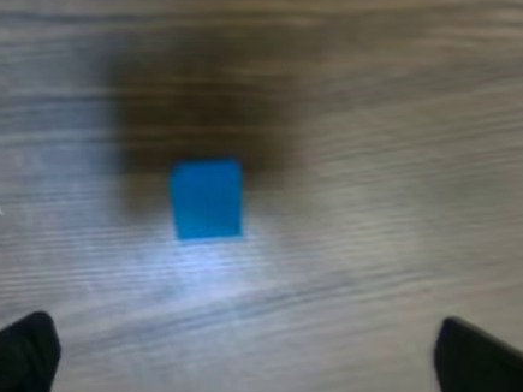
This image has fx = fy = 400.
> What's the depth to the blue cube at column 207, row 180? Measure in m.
0.138 m or so.
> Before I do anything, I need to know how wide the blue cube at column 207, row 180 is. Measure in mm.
Around 24 mm across.
